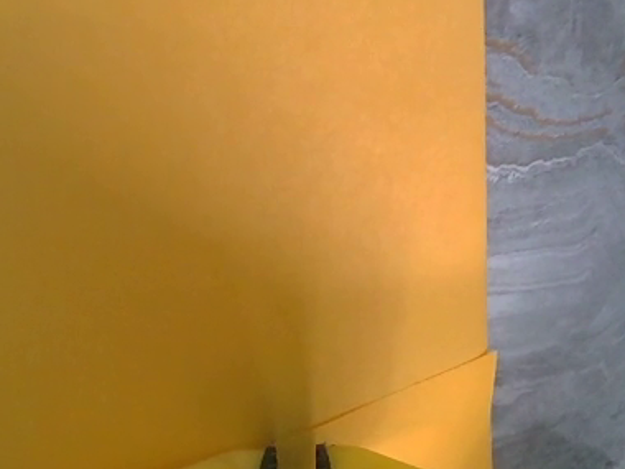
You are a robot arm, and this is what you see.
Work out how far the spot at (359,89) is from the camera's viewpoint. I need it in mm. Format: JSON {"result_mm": 85}
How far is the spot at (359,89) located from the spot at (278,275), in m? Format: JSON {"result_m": 0.026}
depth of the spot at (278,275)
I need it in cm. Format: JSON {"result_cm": 8.4}
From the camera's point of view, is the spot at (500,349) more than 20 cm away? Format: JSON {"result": false}
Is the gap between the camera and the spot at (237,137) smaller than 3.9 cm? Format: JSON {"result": false}
